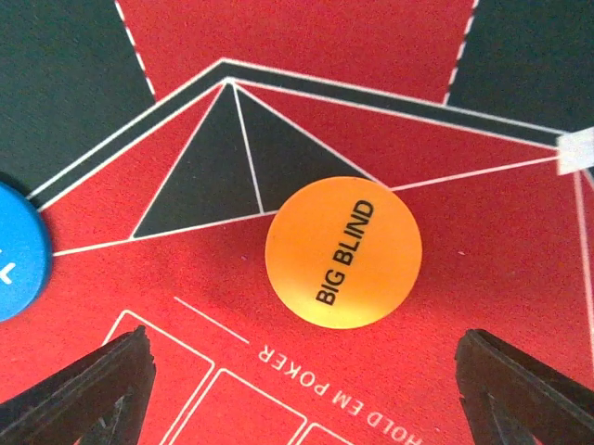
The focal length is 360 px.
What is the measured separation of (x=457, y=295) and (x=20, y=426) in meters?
0.115

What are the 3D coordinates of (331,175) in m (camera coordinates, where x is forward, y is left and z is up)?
(0.113, -0.012, 0.015)

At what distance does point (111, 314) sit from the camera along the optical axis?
11.8 cm

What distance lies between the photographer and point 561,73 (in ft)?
0.359

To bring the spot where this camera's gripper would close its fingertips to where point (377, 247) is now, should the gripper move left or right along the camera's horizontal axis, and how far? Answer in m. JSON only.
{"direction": "right", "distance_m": 0.023}

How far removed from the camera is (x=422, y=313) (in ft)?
0.392

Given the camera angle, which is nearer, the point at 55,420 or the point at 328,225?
the point at 55,420

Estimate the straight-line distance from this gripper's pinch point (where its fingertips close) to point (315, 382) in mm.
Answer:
34

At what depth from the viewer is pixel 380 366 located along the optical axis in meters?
0.122

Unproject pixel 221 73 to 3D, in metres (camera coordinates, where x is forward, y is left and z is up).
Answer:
(0.108, 0.021, 0.045)

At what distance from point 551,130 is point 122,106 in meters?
0.132

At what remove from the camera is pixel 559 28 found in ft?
0.352

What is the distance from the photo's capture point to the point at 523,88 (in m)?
0.110

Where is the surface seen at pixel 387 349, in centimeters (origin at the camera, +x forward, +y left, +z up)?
(12.1, -3.2, -4.2)

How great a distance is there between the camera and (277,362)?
121mm

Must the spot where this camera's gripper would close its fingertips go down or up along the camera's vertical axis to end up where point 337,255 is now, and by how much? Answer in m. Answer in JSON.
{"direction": "up", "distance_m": 0.023}

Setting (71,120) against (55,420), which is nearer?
(55,420)

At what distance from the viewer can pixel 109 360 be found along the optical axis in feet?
0.248

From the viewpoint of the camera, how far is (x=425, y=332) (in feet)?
0.395

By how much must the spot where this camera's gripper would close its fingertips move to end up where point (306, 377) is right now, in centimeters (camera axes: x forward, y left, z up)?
(2.7, -0.2, -1.9)

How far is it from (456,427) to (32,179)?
0.163m

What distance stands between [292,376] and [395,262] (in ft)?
0.169

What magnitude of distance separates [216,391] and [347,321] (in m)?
0.051
